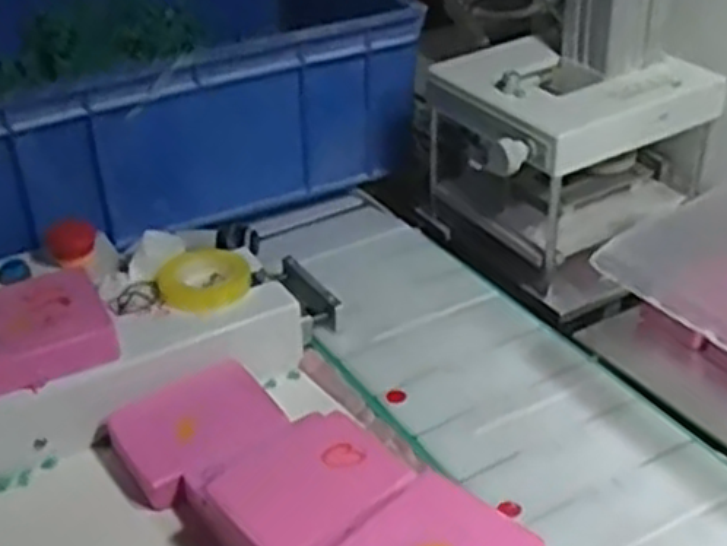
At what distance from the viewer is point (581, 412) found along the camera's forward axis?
513 mm

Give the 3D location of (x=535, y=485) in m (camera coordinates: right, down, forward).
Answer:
(0.081, 0.101, 0.472)

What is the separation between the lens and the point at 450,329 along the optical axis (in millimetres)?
577

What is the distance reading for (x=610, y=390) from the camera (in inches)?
20.77

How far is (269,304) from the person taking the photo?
1.810ft

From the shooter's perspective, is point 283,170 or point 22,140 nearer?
point 22,140

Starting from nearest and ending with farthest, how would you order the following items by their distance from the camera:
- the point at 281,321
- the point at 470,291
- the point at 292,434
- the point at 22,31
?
the point at 292,434, the point at 281,321, the point at 470,291, the point at 22,31

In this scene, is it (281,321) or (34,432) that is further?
(281,321)

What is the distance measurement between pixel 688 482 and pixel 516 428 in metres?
0.085

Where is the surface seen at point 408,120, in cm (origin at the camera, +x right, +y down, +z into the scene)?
(3.2, -11.0, 73.6)

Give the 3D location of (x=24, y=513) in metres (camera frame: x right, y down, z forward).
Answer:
(-0.170, 0.120, 0.488)

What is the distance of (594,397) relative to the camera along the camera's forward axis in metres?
0.522

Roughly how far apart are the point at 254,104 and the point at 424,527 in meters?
0.368

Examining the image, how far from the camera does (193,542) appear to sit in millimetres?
463

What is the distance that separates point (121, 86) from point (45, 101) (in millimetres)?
46

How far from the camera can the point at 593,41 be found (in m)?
0.616

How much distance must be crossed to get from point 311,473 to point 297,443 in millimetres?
29

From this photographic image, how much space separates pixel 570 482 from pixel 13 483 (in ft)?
0.899

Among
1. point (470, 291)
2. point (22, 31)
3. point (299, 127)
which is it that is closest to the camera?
point (470, 291)

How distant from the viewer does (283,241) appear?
708 millimetres

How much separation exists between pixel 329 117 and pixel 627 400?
30.3cm

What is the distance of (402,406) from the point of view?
1.718 feet
